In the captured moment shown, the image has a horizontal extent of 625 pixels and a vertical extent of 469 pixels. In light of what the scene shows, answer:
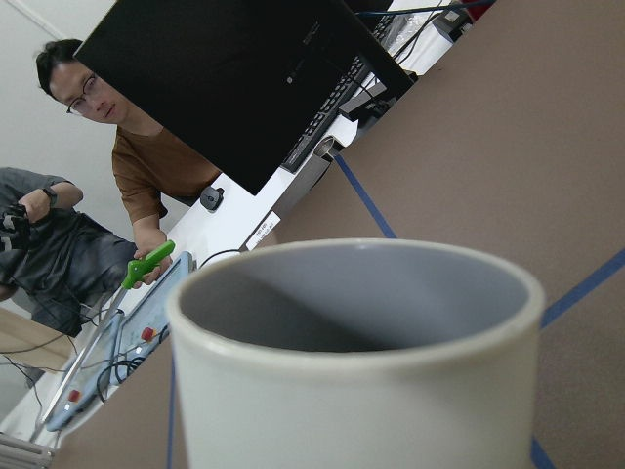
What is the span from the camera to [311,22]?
70.9 centimetres

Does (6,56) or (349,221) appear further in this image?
(6,56)

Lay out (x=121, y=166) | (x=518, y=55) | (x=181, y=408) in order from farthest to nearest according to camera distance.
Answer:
(x=121, y=166) → (x=181, y=408) → (x=518, y=55)

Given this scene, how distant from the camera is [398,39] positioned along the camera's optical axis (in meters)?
0.991

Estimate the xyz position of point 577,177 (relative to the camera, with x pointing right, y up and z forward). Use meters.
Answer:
(0.216, 0.046, 0.369)

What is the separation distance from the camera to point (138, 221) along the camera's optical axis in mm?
1476

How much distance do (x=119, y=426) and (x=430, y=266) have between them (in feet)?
2.457

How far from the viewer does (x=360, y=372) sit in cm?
7.1

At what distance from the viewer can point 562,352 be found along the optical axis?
305 millimetres

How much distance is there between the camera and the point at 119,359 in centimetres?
108.2

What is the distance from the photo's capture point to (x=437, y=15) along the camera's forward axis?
887 mm

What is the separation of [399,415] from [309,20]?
730 mm

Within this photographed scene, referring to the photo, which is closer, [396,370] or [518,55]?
[396,370]

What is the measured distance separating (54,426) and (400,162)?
115.7 cm

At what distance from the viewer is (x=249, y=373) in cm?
7.5

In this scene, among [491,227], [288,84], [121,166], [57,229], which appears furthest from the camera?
[57,229]

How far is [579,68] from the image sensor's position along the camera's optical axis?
43.1 centimetres

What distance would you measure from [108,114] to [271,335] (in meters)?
1.416

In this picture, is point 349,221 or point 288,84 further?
point 288,84

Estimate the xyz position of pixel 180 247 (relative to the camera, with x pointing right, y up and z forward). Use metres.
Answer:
(-0.380, -0.042, 1.286)

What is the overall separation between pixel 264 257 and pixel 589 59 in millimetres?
437

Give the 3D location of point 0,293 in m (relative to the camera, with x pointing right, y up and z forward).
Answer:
(-1.207, -0.234, 1.734)

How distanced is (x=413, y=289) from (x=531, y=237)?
276mm
